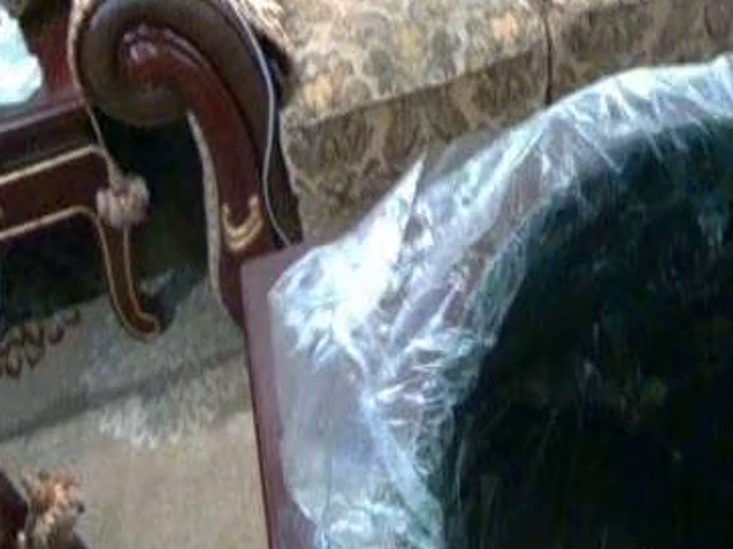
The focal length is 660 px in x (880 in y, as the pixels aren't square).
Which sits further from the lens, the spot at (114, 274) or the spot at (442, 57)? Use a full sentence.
From the camera's viewpoint, the farther of the spot at (442, 57) and the spot at (114, 274) is the spot at (114, 274).

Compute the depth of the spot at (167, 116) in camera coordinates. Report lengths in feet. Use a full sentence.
Along the camera's viewing axis, the spot at (167, 116) is 4.1 feet out.

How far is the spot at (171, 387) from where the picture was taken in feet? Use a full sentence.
The spot at (171, 387) sits 4.9 feet from the camera.

